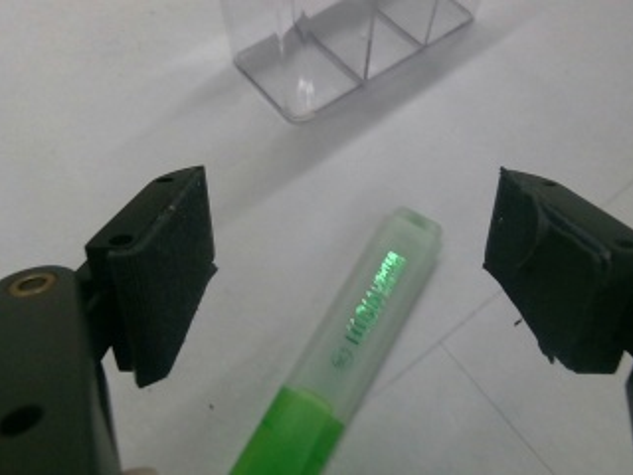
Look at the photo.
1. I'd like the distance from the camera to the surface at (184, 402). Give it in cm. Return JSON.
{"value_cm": 14.9}
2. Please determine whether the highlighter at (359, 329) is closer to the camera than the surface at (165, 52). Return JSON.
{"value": true}
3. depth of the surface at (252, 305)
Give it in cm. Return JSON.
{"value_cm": 16.4}
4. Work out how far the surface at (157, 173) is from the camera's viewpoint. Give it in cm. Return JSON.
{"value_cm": 19.2}
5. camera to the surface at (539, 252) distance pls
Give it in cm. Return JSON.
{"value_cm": 9.0}
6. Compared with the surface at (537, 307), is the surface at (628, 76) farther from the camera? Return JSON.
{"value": true}
